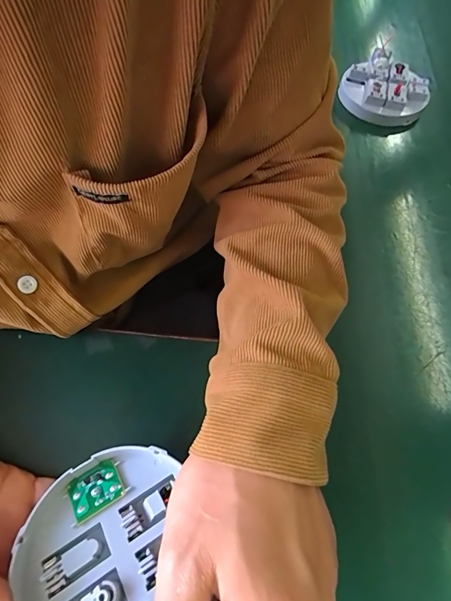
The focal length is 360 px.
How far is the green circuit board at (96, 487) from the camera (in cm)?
21.1
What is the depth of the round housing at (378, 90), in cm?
43.2
